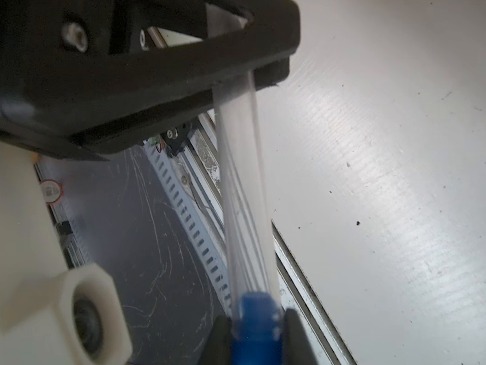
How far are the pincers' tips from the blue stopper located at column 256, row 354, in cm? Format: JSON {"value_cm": 1.5}
